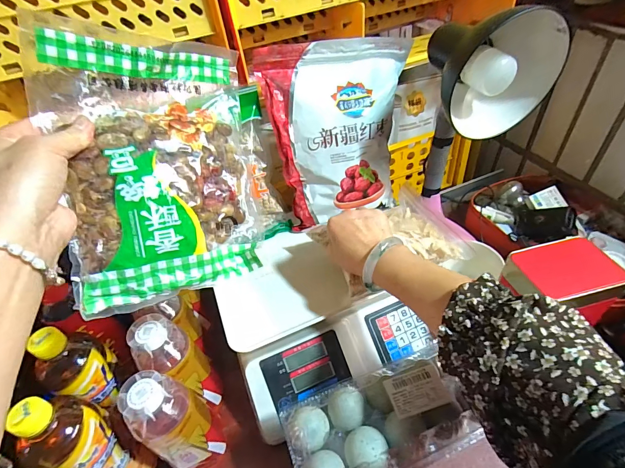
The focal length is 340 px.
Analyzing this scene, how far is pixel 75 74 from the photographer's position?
0.263 metres

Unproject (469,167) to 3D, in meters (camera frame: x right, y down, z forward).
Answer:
(0.335, -0.143, 0.716)

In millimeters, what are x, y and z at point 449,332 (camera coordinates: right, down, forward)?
(112, 81, 276)

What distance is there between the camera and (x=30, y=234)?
0.679 ft

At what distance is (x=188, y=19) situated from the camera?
0.400 m

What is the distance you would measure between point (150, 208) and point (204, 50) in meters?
0.161

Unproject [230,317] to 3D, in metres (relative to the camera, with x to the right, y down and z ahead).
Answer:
(-0.109, 0.111, 0.449)

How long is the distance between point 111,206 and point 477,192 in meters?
0.610

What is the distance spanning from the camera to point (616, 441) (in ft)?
0.576

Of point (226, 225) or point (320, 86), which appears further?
point (320, 86)

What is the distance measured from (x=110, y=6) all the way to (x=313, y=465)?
0.515 metres

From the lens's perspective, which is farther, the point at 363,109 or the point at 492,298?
the point at 363,109

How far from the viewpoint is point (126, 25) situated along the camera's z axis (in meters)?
0.382

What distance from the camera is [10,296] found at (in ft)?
0.654

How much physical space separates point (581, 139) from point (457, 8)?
1.051ft

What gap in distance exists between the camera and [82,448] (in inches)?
12.14

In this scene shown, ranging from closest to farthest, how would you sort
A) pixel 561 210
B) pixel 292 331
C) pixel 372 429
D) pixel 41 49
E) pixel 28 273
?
pixel 28 273 → pixel 41 49 → pixel 372 429 → pixel 292 331 → pixel 561 210

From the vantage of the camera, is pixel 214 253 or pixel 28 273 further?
pixel 214 253

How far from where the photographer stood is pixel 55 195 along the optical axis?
0.224m

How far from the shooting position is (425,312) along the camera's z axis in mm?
316

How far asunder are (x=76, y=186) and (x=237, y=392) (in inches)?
13.71

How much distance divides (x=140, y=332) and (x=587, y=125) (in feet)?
2.370

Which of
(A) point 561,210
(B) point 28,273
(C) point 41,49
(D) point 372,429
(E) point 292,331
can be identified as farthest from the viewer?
(A) point 561,210
